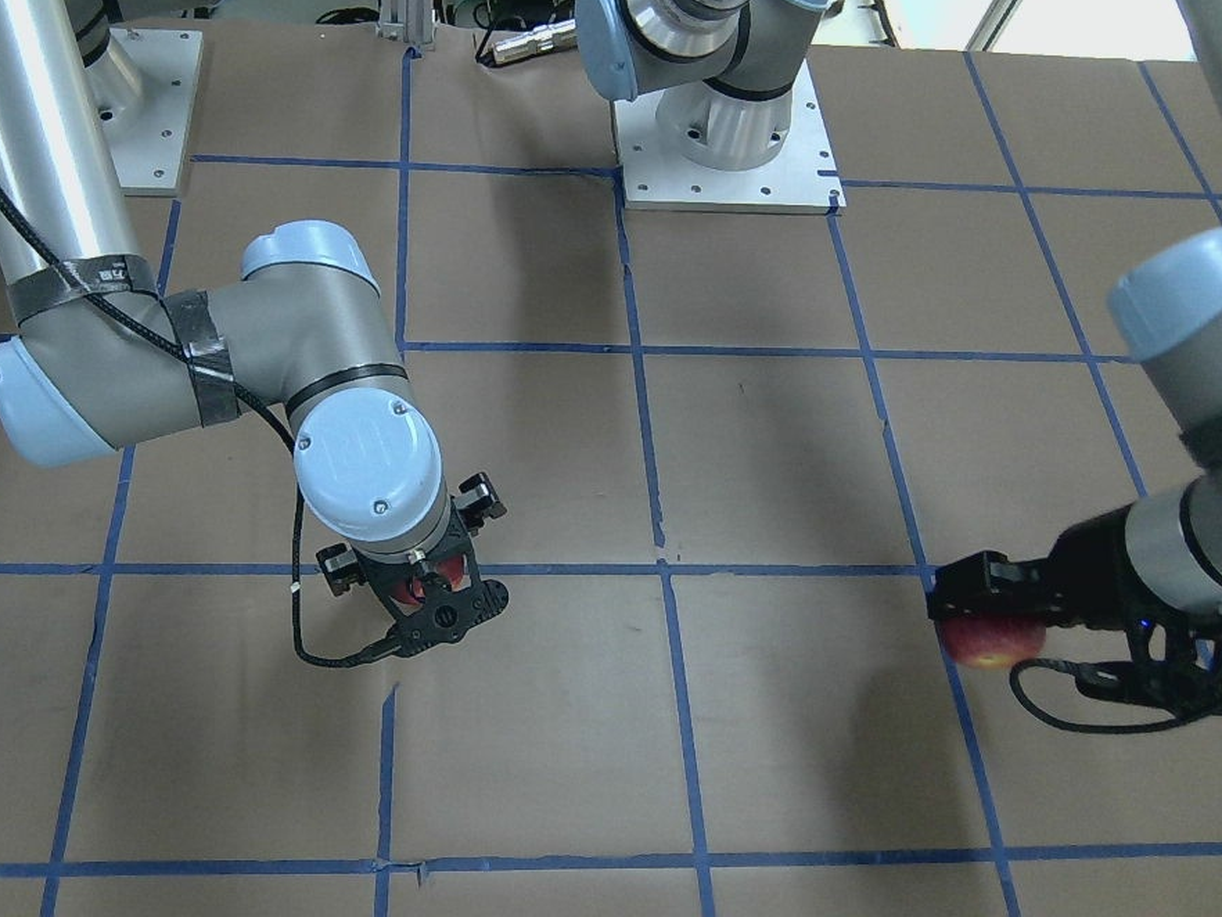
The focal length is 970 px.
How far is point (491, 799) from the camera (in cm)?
76.4
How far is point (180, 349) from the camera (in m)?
0.530
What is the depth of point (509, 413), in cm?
93.8
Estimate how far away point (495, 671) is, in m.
0.811
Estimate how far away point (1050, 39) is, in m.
2.524
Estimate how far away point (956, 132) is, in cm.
115.8
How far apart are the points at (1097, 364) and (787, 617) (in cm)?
46.0
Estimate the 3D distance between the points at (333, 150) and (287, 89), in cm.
11.5
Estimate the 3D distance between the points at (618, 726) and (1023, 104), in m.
0.949
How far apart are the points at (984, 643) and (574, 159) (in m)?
0.664
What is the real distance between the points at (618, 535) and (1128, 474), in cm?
51.0
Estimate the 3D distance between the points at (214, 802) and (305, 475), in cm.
37.9
